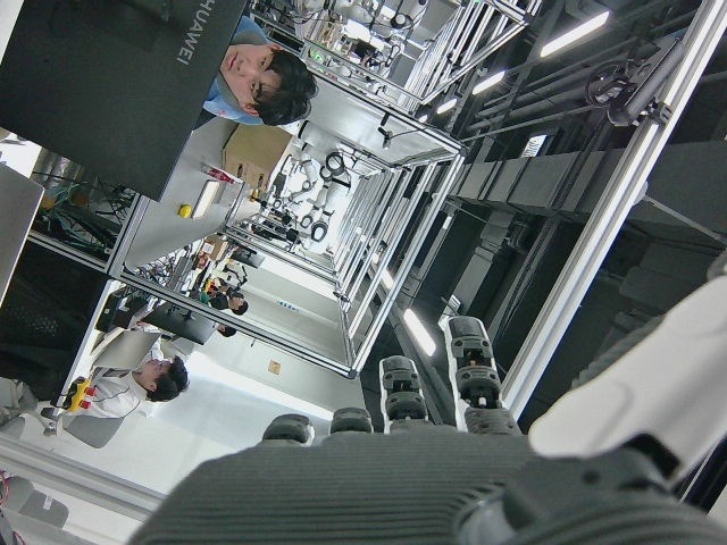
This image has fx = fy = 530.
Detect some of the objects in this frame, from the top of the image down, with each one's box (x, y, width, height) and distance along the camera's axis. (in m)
1. black computer monitor: [0, 0, 246, 200]; 0.824 m
2. silver laptop: [0, 165, 44, 140]; 0.916 m

